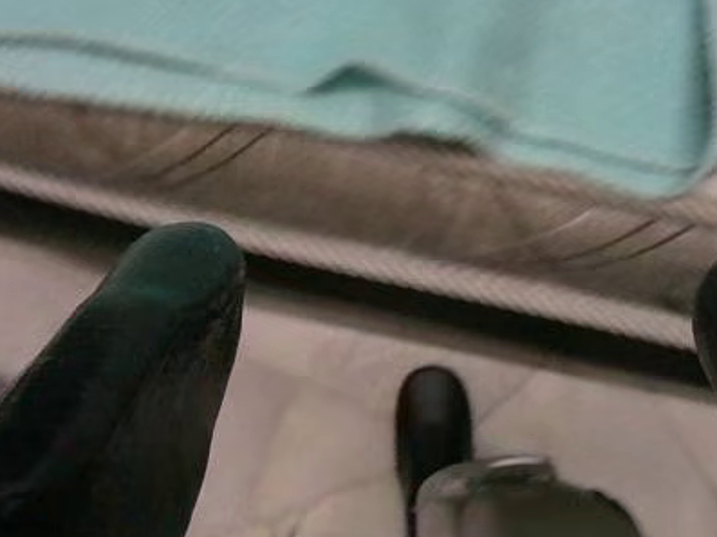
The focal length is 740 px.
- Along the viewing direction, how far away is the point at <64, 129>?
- I'd estimate 256 mm.
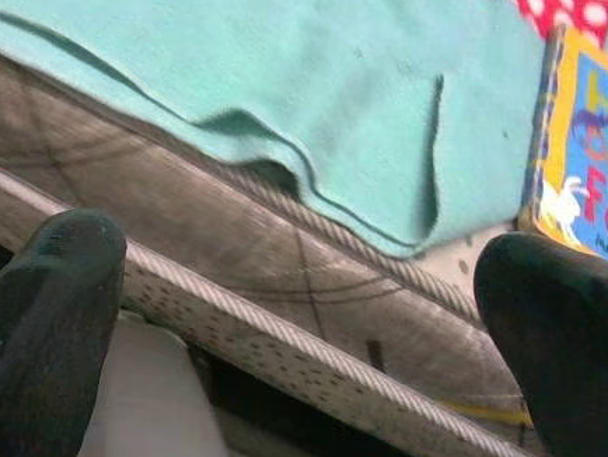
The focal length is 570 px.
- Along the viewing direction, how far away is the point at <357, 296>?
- I'd estimate 295 mm.
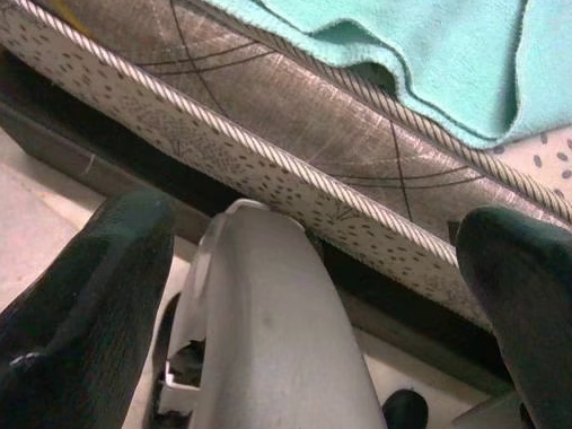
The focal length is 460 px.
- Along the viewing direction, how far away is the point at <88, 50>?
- I'd estimate 267 mm.
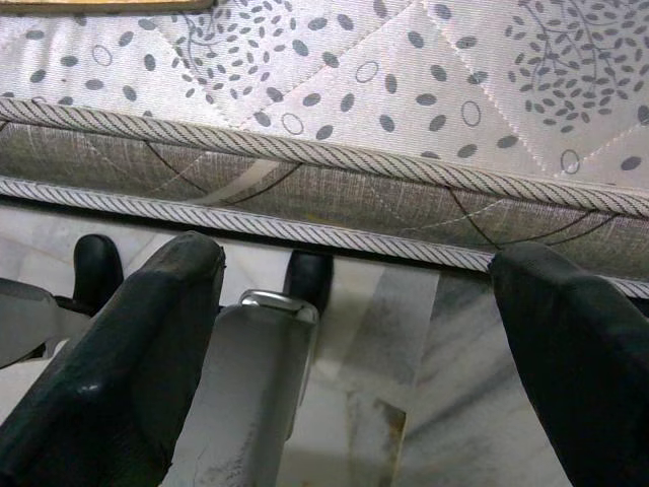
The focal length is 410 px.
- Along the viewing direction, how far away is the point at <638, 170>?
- I'd estimate 192 mm.
